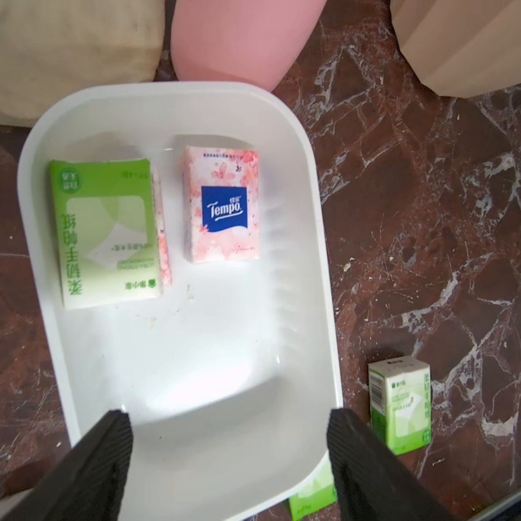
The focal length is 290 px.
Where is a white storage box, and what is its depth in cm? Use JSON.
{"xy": [214, 361], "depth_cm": 23.7}
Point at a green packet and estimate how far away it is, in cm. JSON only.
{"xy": [107, 239], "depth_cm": 15.5}
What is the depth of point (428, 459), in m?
0.318
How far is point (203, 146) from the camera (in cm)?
21.4
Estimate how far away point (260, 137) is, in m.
0.198
